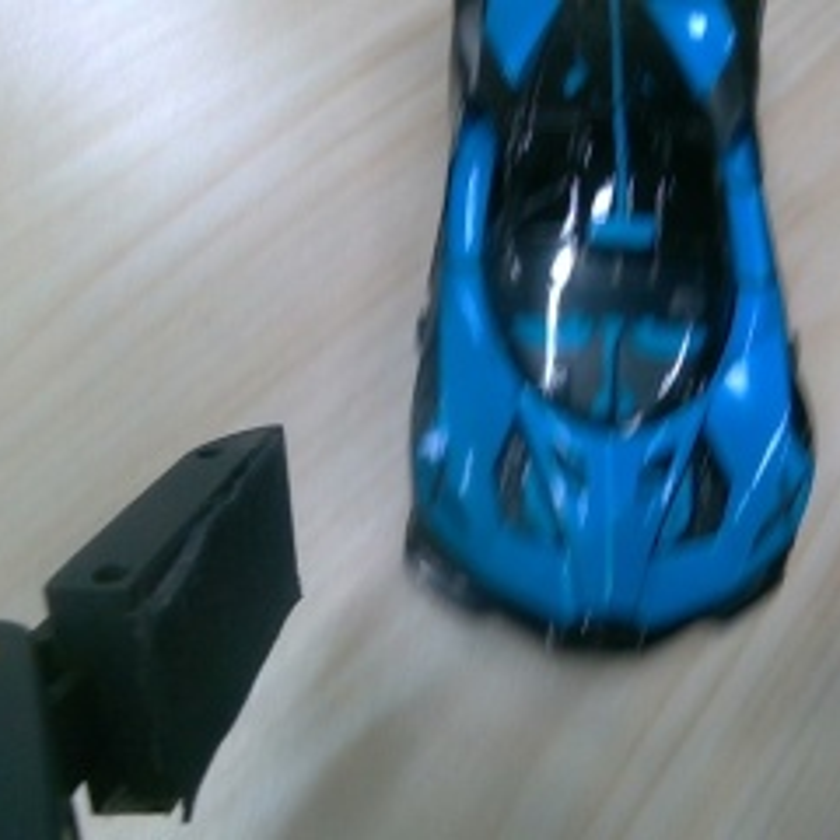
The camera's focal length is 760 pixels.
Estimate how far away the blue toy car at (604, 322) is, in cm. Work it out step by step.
Actual span ≈ 6.3 cm
Endpoints: (421, 322), (782, 322)
Apparent span = 782 − 421 = 361 px
Distance = focal length × actual span ÷ apparent span = 760 × 6.3 ÷ 361 = 13.3 cm
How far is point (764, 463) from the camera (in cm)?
12.2
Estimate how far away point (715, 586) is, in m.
0.121
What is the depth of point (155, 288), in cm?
15.9
